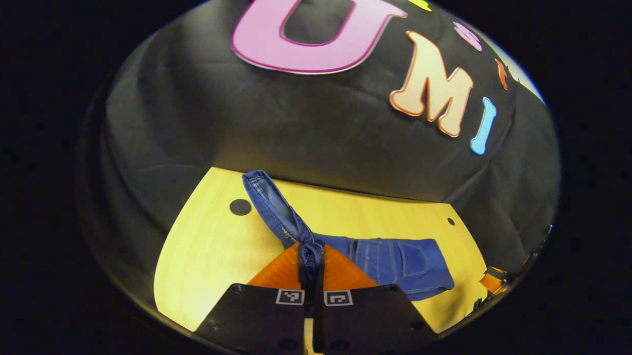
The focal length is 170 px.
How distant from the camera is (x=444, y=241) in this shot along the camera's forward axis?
1.380 ft

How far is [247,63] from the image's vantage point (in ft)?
0.733

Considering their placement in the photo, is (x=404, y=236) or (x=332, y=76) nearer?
(x=332, y=76)

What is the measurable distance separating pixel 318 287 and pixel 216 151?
426mm

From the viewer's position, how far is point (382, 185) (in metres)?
0.486

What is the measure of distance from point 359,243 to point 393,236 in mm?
138

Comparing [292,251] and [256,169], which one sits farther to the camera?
[256,169]

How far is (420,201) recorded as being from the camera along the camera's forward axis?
1.942ft

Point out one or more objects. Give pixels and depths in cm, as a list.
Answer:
- table (204, 257): 22.5 cm

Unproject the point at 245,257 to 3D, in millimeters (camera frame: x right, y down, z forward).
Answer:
(-135, 173, 260)

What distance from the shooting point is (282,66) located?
0.235 metres

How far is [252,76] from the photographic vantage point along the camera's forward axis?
0.806 ft

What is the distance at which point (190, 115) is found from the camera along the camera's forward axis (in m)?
0.284

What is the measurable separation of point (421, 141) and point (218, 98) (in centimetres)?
50.8

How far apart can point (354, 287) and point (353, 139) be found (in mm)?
342

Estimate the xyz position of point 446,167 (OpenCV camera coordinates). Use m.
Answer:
(0.468, -0.041, 0.451)

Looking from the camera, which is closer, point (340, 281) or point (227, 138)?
point (340, 281)

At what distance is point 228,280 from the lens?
0.679 ft
